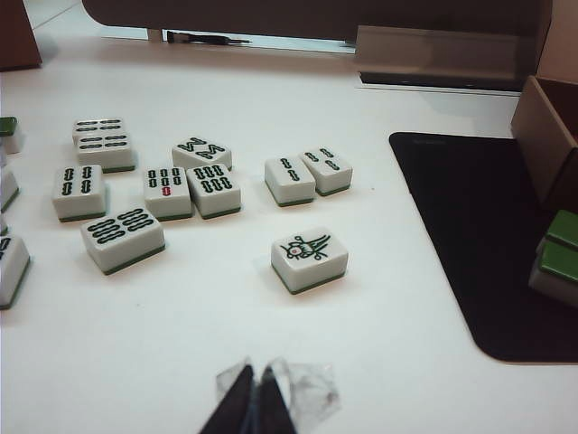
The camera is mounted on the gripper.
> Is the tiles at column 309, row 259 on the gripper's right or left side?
Right.
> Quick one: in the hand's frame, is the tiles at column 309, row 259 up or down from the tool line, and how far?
Down by 2.8 inches.
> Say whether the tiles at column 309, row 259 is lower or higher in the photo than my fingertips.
Higher.
